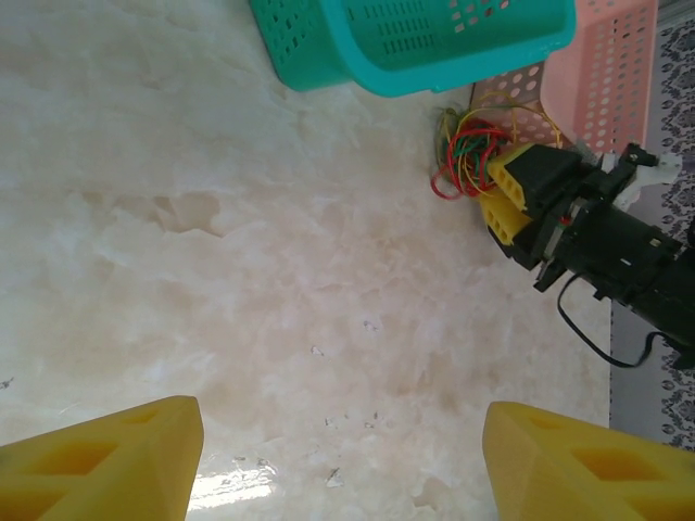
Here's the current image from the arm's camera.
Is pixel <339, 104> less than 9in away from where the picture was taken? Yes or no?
No.
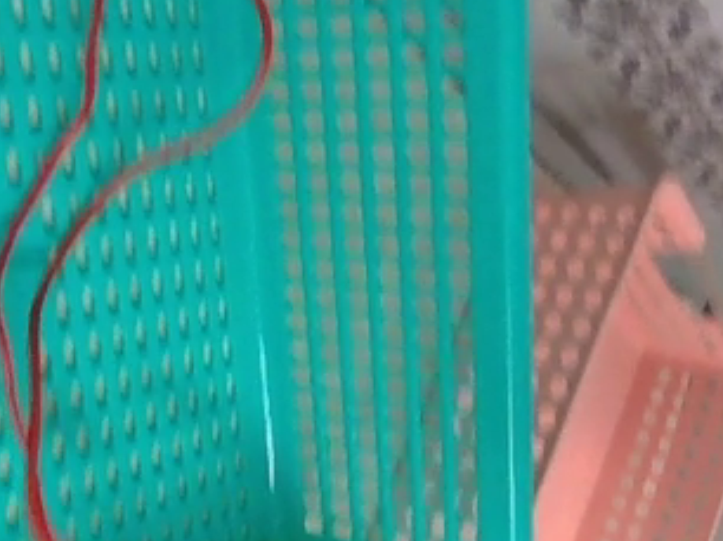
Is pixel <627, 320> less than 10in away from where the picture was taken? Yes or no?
No.
